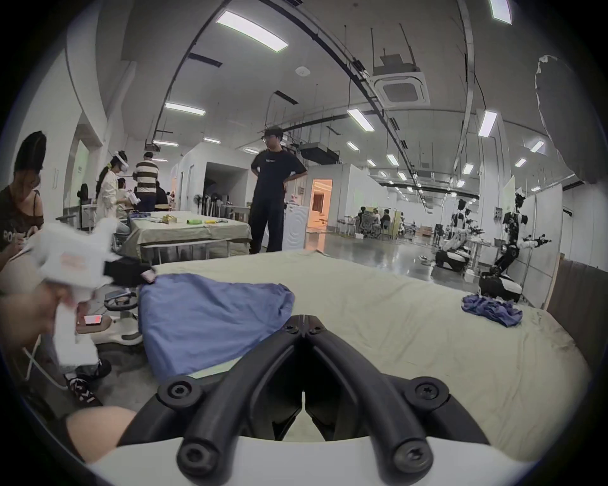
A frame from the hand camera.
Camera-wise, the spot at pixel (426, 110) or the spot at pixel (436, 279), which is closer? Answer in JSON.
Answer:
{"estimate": "spot at pixel (436, 279)"}
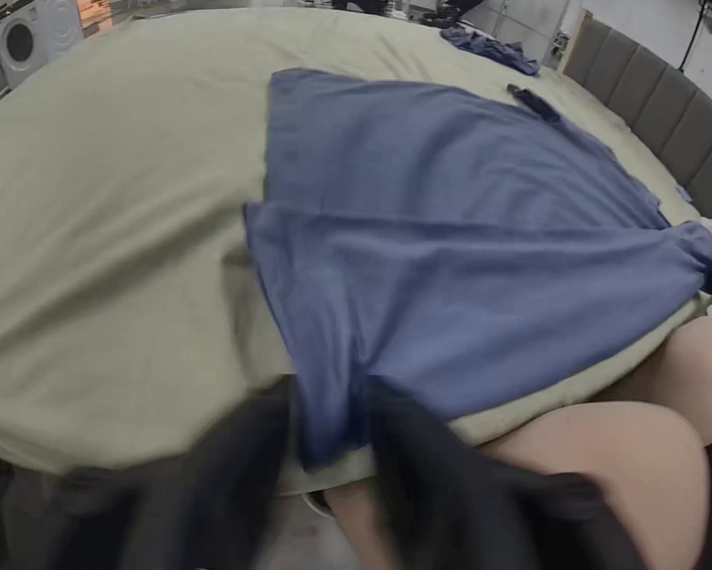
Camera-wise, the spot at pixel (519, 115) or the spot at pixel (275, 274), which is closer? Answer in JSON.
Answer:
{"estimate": "spot at pixel (275, 274)"}
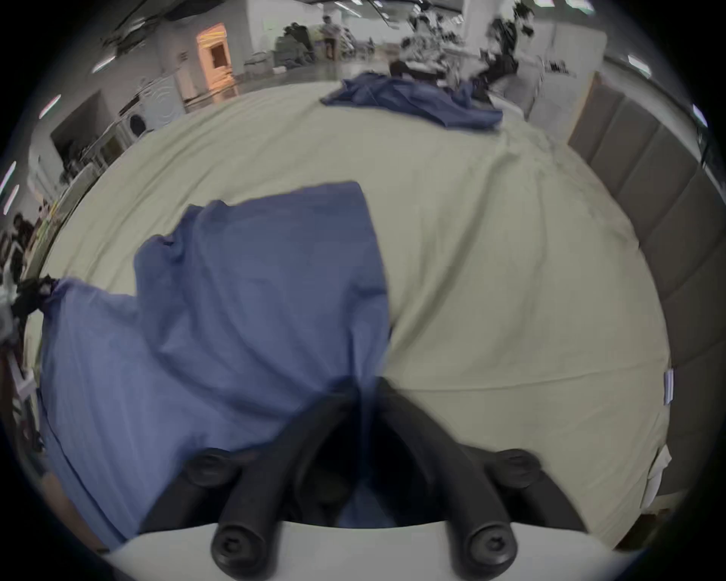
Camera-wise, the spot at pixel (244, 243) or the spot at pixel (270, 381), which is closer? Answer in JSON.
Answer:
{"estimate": "spot at pixel (270, 381)"}
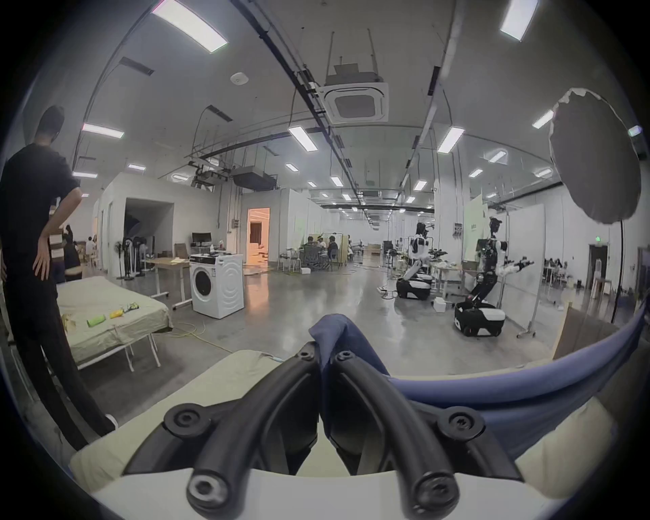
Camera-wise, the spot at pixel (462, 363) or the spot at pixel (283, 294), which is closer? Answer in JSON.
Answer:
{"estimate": "spot at pixel (462, 363)"}
